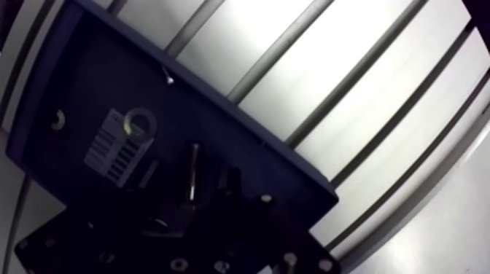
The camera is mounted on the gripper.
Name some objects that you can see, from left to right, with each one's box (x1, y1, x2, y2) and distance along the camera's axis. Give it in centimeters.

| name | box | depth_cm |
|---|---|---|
| dark blue tray | [7, 0, 338, 228] | 15.6 |
| white barcode label sheet | [84, 109, 154, 188] | 18.0 |
| metal bolt | [98, 252, 115, 265] | 8.1 |
| metal washer ring | [123, 108, 158, 143] | 17.5 |
| metal bolt | [284, 252, 298, 274] | 9.3 |

